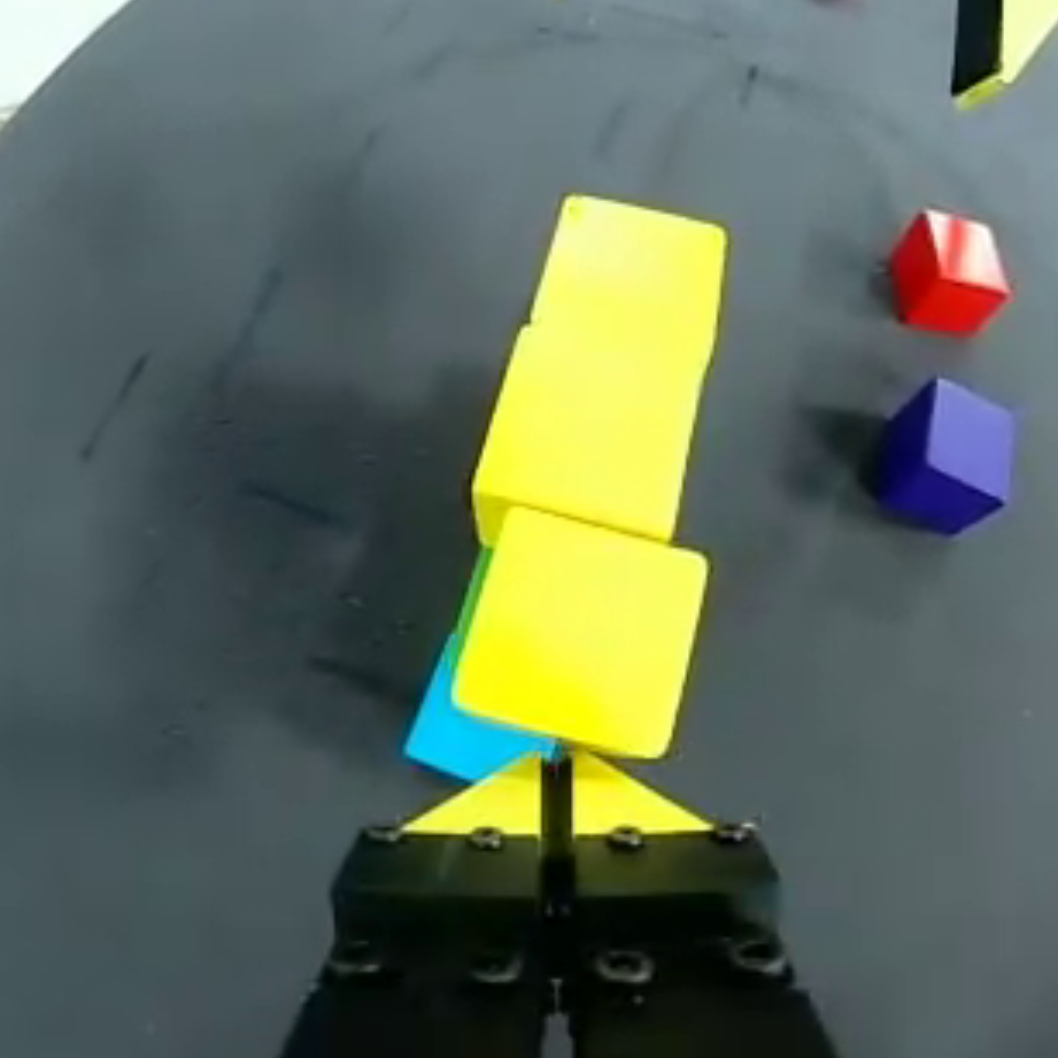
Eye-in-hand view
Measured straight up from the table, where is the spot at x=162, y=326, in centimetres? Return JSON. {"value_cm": 0.0}
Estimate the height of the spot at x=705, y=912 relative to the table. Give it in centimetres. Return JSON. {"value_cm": 11.1}
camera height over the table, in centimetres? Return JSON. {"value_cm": 19.1}
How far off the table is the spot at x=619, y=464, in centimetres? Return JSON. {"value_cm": 8.9}
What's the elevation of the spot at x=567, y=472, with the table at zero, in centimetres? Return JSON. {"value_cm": 8.9}
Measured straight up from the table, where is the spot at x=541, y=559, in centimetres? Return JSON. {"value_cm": 9.0}
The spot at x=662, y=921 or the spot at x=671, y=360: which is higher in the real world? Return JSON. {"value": "spot at x=662, y=921"}
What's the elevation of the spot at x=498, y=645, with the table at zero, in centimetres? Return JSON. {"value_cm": 9.0}
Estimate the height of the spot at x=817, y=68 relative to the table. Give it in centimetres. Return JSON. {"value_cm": 0.0}
